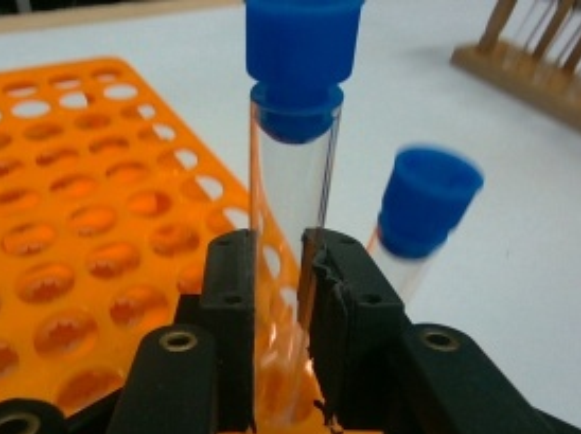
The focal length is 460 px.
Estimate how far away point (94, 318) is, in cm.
13.9
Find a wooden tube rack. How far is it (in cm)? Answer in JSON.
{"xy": [567, 89], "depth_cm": 36.4}
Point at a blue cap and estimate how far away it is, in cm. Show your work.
Position in the image: (435, 183)
Endpoints: (391, 181), (457, 223)
Size in the image = √((457 - 391)² + (223 - 181)²) = 78 px
Real size ≈ 1.5 cm
Depth = focal length · real size / size in the image = 460 · 1.5 / 78 = 8.8 cm
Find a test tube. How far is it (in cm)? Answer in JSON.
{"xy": [302, 32], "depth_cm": 5.8}
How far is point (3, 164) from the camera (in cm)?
18.9
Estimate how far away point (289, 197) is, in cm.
7.3
